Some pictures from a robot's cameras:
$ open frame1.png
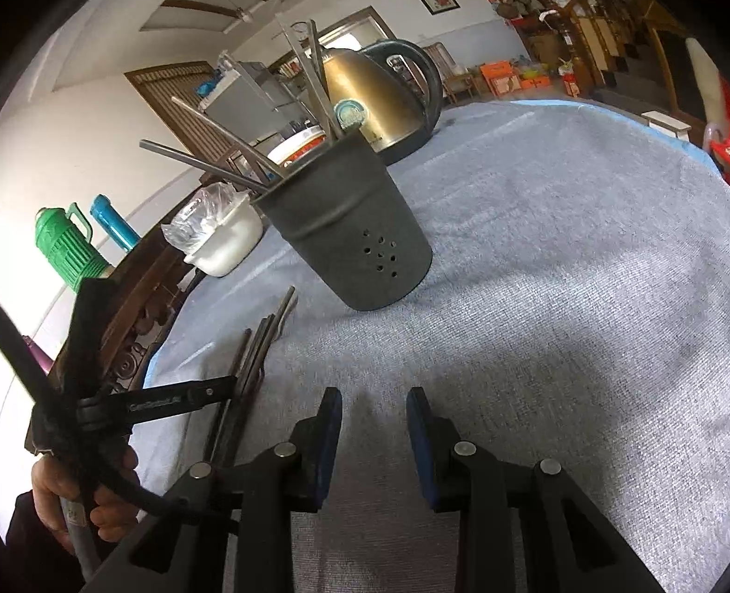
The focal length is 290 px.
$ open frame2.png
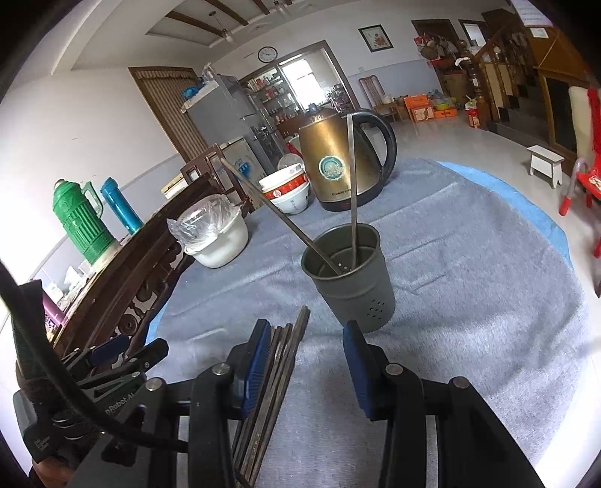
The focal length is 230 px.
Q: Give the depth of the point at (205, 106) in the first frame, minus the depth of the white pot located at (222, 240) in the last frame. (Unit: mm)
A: 1639 mm
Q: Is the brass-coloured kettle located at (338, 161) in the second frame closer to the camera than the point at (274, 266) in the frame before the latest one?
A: no
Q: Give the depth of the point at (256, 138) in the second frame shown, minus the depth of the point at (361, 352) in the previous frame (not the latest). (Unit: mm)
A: 2371 mm
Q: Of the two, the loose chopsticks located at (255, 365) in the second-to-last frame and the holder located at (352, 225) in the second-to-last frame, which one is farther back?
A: the loose chopsticks
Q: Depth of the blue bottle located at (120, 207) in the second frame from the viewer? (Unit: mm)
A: about 588 mm
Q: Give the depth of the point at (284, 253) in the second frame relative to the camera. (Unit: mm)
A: about 460 mm
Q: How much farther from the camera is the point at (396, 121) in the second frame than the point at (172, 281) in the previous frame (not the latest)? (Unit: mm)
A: 2833 mm
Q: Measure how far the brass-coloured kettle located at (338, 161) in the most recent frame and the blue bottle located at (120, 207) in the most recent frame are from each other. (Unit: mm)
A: about 718 mm
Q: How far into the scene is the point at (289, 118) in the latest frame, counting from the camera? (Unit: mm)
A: about 3780 mm
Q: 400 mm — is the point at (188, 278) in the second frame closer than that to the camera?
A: no
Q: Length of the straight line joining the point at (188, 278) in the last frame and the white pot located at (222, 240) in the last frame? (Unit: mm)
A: about 197 mm
